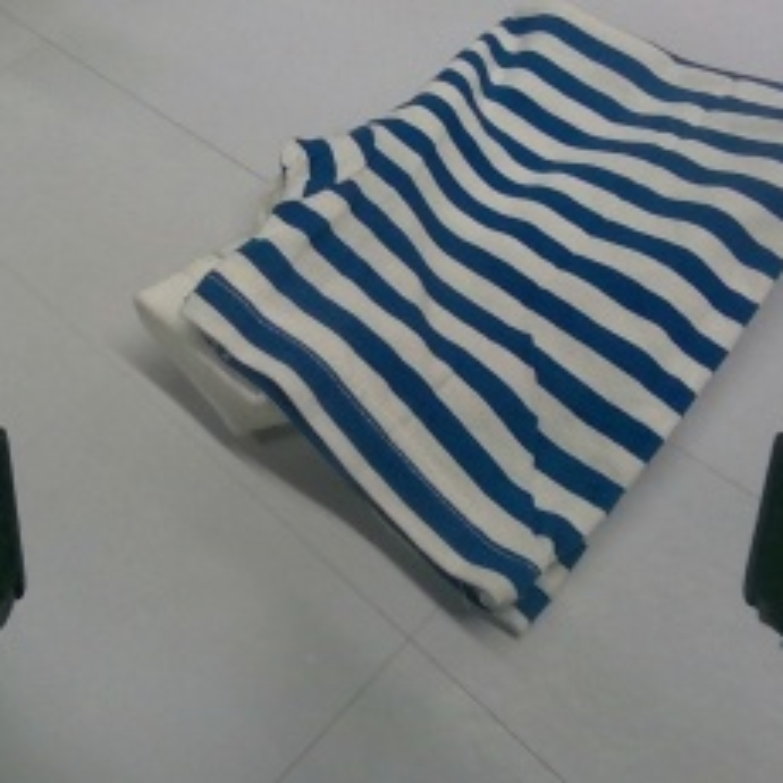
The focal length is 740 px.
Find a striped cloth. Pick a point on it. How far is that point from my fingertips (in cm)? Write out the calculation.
Where the fingertips would meet: pixel (370, 450), depth: about 11.2 cm
Striped cloth: pixel (481, 304), depth: about 22.3 cm
Forward = object depth - fingertip depth = 22.3 - 11.2 = 11.1 cm
Right of the fingertips: about 4.2 cm
Down from the fingertips: about -3.7 cm
Distance = sqrt(forward^2 + right^2 + down^2) = sqrt(11.1^2 + 4.2^2 + (-3.7)^2) = 12.4 cm
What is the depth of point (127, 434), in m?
0.229
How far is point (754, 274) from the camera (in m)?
0.217
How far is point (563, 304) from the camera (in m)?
0.218
